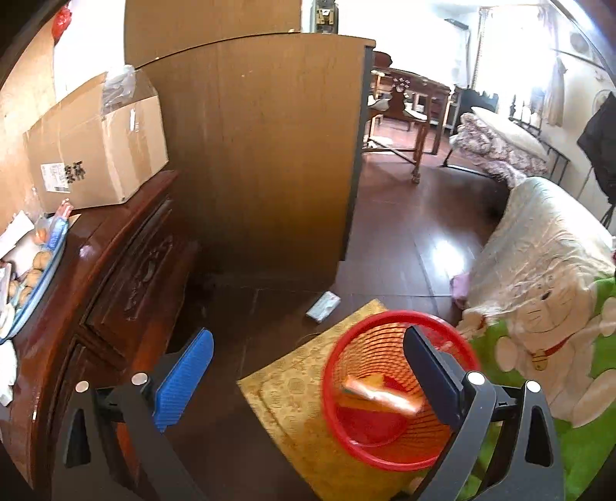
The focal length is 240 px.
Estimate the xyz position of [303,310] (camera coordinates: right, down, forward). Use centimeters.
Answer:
(-1.7, 14.2, 70.7)

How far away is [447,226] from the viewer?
105.6 cm

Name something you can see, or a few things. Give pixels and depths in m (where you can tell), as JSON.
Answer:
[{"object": "carved reddish sideboard", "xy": [116, 278], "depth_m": 0.287}, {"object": "tall plain brown cabinet", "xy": [270, 147], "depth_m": 0.464}, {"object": "small pale packet", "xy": [323, 306], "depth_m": 0.698}, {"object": "yellow patterned mat", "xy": [293, 389], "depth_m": 0.386}, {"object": "cardboard box", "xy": [96, 143]}]

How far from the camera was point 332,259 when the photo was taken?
2.304 ft

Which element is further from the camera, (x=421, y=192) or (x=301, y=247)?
(x=421, y=192)

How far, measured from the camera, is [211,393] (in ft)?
1.690

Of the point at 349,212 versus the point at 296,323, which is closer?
the point at 349,212

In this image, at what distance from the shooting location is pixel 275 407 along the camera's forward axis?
0.361 metres

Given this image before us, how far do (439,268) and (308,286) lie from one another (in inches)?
20.82

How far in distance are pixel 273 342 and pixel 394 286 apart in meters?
0.442

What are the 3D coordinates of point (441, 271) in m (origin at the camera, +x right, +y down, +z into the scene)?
(0.519, 0.033, 0.833)

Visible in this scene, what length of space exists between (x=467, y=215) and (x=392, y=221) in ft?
1.836

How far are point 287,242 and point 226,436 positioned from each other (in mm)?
547

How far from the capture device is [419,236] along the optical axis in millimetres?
978

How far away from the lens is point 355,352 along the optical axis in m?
0.339

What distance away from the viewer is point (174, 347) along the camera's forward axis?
23.19 inches

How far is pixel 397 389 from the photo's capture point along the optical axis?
1.166ft
